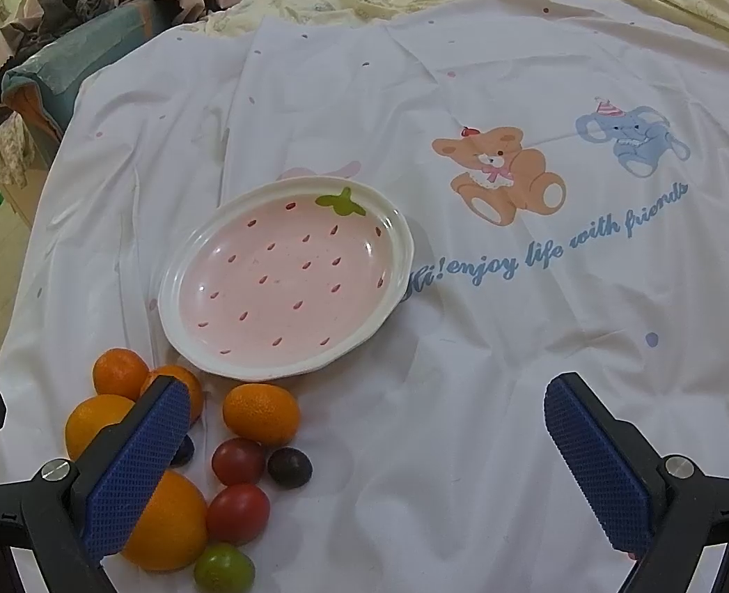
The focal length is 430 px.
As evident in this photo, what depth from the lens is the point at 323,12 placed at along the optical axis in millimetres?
751

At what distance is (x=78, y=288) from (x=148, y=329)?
101 millimetres

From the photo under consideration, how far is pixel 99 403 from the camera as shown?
220mm

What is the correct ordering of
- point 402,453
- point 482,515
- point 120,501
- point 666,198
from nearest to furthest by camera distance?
point 120,501 < point 482,515 < point 402,453 < point 666,198

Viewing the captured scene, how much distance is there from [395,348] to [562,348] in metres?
0.107

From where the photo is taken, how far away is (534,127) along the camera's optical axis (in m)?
0.389

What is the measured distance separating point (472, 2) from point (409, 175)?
1.771ft

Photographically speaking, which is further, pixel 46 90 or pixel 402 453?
pixel 46 90

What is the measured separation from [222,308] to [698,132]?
1.596 ft

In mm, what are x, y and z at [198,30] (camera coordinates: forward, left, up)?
(683, 332, 515)

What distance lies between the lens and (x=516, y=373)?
24.6cm

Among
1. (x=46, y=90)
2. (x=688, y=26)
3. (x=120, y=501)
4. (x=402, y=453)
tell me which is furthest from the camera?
(x=688, y=26)

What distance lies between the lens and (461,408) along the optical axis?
0.758ft

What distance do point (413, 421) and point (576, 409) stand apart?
153 millimetres

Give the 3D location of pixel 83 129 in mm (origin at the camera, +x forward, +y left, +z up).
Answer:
(450, 376, 211)

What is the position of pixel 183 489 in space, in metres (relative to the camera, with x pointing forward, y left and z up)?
(0.207, 0.100, -0.109)

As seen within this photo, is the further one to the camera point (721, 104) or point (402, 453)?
point (721, 104)

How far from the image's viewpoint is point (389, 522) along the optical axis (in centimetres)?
19.8

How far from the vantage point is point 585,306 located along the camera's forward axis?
262 mm

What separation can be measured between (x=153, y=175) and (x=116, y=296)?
0.179m

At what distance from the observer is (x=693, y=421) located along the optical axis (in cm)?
19.6

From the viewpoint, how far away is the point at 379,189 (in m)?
0.373

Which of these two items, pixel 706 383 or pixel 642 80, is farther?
pixel 642 80
